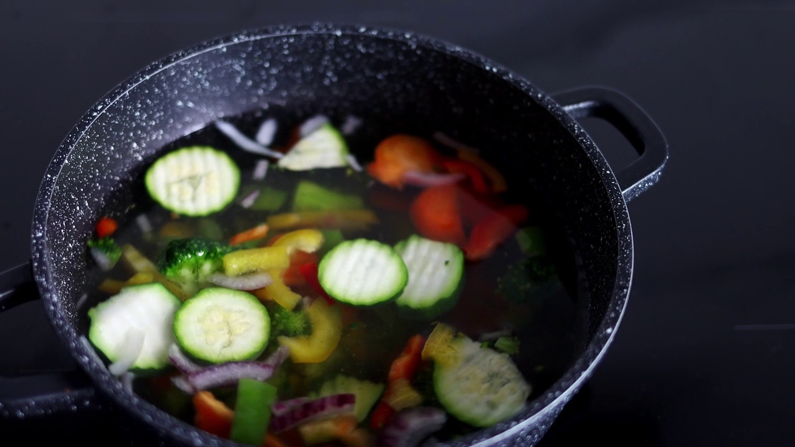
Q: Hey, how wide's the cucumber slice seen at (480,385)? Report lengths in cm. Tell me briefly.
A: 4.3 cm wide.
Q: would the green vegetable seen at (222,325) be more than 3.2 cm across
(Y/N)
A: Y
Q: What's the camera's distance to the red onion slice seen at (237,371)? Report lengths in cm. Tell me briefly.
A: The depth is 50.1 cm.
